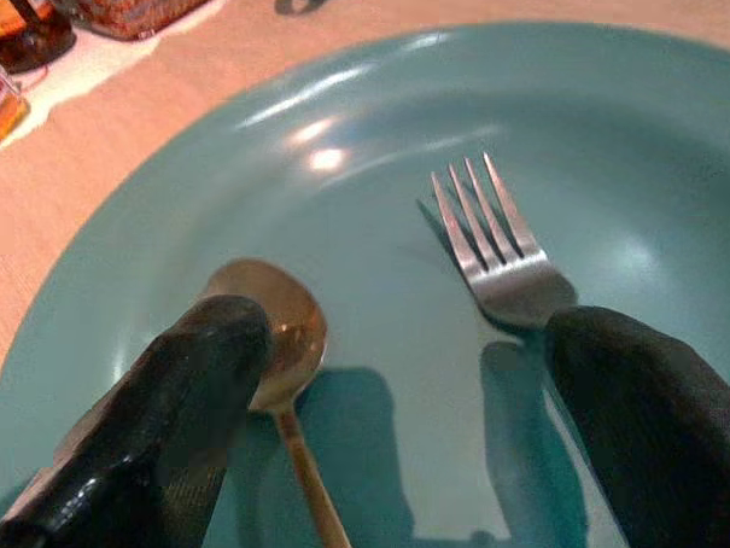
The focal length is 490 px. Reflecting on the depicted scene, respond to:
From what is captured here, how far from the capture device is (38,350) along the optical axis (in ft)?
0.437

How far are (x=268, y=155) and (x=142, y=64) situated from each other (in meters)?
0.192

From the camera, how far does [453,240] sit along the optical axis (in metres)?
0.143

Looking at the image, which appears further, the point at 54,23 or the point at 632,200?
the point at 54,23

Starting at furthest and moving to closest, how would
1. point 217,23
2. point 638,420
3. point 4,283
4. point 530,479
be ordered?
1. point 217,23
2. point 4,283
3. point 530,479
4. point 638,420

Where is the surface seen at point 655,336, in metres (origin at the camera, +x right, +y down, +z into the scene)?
(0.047, 0.010, 0.078)

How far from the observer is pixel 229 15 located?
0.315 metres

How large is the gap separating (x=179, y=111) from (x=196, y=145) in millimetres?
104

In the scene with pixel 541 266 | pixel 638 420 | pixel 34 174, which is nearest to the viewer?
pixel 638 420

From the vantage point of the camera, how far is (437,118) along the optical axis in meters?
0.167

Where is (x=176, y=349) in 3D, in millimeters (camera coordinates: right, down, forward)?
(-29, 12, 75)

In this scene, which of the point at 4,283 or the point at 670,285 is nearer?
the point at 670,285

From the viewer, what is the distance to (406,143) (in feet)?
0.553

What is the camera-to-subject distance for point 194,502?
71mm

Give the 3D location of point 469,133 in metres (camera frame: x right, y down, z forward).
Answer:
(0.035, -0.047, 0.163)

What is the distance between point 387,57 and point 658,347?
0.439 ft

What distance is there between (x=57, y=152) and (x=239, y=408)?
24.0 cm

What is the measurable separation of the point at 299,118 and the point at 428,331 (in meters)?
0.088

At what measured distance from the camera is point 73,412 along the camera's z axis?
0.403ft

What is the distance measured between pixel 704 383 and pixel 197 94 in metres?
0.263

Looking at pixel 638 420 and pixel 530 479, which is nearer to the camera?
pixel 638 420

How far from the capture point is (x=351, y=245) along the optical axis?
0.155m

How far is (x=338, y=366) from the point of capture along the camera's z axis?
0.132 m
